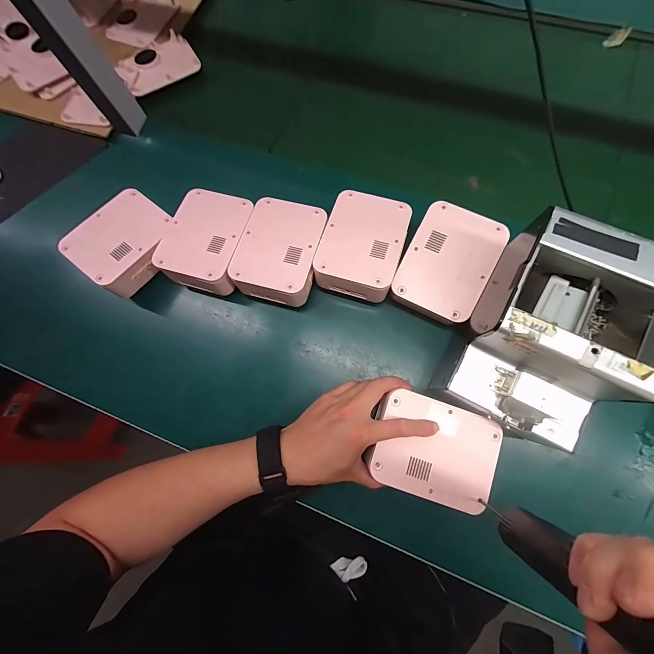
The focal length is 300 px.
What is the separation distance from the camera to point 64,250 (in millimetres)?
389

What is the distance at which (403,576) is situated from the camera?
1.329 ft

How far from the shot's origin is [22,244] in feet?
1.98

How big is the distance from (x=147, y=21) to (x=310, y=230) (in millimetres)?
563

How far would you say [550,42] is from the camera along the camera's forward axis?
532mm

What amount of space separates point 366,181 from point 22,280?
2.879 ft

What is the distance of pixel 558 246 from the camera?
0.26 metres

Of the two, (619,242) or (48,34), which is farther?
(48,34)

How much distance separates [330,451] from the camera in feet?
0.96

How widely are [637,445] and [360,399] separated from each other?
1.066 ft

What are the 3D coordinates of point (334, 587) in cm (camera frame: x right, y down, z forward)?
(0.9, 34.8, 40.5)

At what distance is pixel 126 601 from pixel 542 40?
1017 mm

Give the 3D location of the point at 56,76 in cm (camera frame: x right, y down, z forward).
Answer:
(-48.8, -45.2, 54.6)

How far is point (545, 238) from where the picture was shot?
0.26m

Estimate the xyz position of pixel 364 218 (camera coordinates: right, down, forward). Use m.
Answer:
(0.048, -0.136, 0.381)

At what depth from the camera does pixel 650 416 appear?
1.142 feet

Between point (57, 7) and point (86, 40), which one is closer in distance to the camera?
point (57, 7)

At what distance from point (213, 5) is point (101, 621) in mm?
934

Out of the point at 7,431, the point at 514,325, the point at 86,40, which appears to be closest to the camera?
the point at 514,325

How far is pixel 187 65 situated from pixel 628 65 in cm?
73.1

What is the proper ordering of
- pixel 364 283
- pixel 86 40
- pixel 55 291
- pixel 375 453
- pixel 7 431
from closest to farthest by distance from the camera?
pixel 375 453 → pixel 364 283 → pixel 86 40 → pixel 7 431 → pixel 55 291

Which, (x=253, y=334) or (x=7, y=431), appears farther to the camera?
(x=7, y=431)

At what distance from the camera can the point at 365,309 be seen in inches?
16.25
